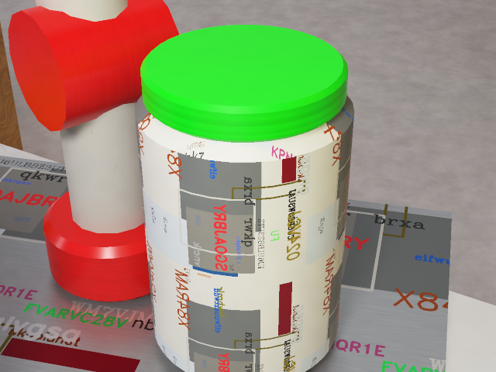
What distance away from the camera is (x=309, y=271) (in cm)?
33.3

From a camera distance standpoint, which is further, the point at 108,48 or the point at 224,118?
the point at 108,48

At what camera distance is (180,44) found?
0.336 metres

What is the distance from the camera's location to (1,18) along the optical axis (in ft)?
9.385

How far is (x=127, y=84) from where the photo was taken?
36.1cm

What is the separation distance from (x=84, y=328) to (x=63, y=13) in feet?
0.500

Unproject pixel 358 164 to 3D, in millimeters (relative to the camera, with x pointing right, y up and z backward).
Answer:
(275, 53, -2017)

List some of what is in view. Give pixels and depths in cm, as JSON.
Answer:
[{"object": "jar", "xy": [245, 196], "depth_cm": 30.3}]

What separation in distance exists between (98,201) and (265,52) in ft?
0.394

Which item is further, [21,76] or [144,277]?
[144,277]

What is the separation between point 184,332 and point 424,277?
14.6 cm

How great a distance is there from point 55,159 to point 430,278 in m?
1.720

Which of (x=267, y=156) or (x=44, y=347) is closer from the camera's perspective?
(x=267, y=156)

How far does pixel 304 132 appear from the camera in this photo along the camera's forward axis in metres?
0.299

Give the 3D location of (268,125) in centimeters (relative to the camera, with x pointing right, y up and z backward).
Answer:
(0.7, 2.2, -29.2)

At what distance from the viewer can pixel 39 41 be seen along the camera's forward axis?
1.131 feet

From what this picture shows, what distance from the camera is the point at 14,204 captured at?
49.0 centimetres

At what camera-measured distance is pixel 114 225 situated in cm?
40.2
